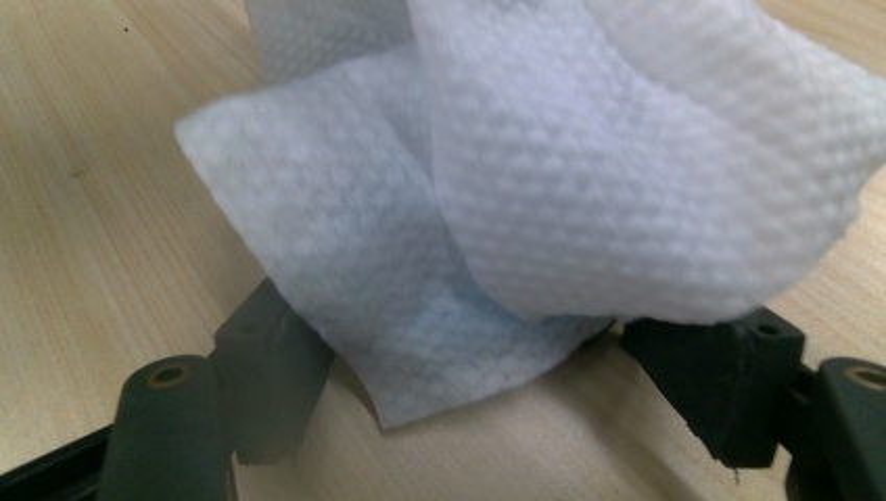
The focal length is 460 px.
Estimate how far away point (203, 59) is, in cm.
15.7
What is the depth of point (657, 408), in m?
0.097
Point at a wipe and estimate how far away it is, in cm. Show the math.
Pixel: (586, 178)
Edges: (226, 213), (855, 213)
Span in pixels = 855 - 226 = 629 px
True span ≈ 8.7 cm
Depth = focal length * true span / span in pixels = 460 * 8.7 / 629 = 6.4 cm
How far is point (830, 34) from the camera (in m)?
0.160
